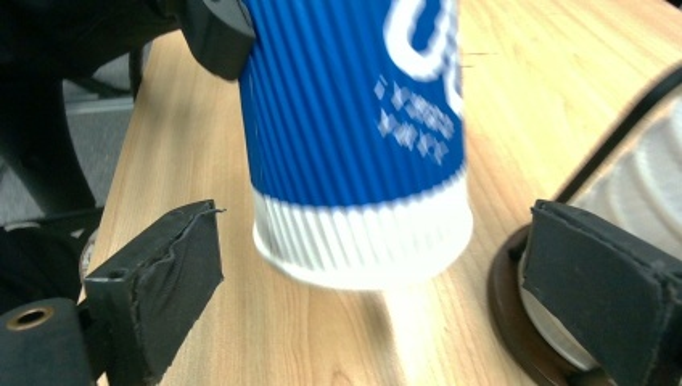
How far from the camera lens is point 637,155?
0.12 meters

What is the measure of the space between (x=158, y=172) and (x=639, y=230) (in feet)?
0.83

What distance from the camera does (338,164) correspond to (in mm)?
85

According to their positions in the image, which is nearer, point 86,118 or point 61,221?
point 61,221

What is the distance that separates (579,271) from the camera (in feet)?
0.23

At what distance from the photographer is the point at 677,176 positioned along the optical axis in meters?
0.10

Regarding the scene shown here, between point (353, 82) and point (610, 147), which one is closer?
point (353, 82)

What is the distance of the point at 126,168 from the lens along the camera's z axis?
238 mm

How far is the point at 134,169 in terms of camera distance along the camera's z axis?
9.34 inches

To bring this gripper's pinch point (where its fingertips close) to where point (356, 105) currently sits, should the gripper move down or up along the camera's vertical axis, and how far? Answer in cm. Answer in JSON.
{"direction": "up", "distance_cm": 2.8}

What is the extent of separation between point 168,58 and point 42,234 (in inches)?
7.17

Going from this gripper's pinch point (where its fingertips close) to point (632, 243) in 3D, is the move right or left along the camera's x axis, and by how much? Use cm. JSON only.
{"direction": "right", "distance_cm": 4.5}

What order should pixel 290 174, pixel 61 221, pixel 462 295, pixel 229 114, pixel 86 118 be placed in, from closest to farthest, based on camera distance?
pixel 290 174 → pixel 462 295 → pixel 229 114 → pixel 61 221 → pixel 86 118

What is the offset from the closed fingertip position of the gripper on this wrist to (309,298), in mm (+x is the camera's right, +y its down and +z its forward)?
(-25, 48, 75)

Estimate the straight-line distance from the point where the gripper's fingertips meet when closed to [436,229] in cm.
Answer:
2.5

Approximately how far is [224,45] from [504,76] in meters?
0.30

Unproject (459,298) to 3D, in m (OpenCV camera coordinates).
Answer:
(0.065, 0.057, 0.190)

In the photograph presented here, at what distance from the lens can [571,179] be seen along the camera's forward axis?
5.64 inches

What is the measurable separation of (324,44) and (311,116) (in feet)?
0.05

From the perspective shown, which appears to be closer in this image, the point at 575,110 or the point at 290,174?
the point at 290,174

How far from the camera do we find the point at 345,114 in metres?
0.08

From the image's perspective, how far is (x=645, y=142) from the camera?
11.6 cm

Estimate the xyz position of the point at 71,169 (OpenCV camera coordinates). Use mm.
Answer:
(-318, -29, 410)

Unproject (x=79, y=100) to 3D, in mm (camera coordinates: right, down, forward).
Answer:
(-982, -353, 1308)

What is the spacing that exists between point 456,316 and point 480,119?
0.544 ft

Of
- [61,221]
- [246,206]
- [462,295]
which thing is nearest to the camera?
[462,295]

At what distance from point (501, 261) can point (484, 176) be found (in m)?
0.07
